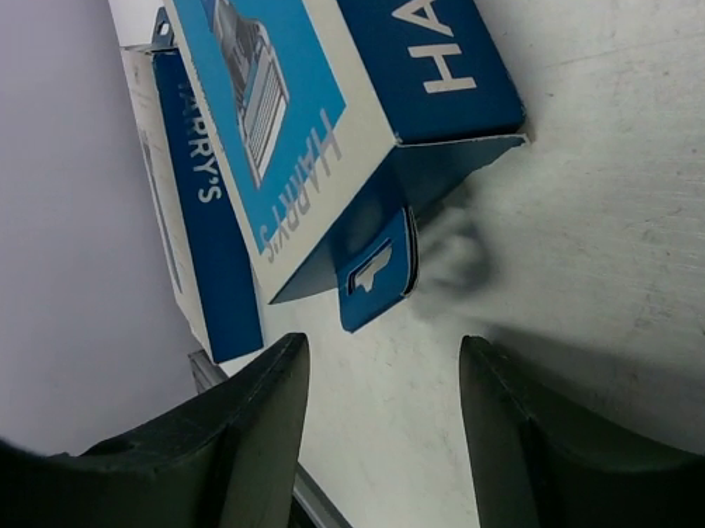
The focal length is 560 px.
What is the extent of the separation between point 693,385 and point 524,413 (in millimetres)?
35

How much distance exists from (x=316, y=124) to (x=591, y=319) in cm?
7.5

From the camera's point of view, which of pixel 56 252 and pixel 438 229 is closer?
pixel 438 229

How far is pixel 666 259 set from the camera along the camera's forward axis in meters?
0.094

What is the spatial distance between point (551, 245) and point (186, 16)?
6.25 inches

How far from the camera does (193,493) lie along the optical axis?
68 millimetres

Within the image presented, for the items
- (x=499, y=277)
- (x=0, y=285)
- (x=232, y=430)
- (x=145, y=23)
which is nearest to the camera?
(x=232, y=430)

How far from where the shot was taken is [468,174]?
137 millimetres

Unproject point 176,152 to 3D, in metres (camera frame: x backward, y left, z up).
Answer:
(-0.305, 0.095, 0.060)

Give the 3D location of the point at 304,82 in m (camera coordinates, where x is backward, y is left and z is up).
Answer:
(-0.130, 0.011, 0.042)

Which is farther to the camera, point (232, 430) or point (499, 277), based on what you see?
point (499, 277)

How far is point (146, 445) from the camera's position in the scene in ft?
0.249

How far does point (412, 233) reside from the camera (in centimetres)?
13.3

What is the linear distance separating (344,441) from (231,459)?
0.201 meters

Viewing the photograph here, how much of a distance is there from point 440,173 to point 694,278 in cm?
5.6

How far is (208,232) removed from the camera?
328 mm

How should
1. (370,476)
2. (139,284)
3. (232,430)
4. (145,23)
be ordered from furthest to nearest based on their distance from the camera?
(139,284)
(145,23)
(370,476)
(232,430)

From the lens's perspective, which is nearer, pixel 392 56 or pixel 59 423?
pixel 392 56

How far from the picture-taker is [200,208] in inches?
12.64

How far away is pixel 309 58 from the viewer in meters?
0.124

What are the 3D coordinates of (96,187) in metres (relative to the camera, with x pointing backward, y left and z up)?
(-0.650, 0.293, 0.088)

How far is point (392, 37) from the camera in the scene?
0.110 metres

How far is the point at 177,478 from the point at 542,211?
9.0 cm
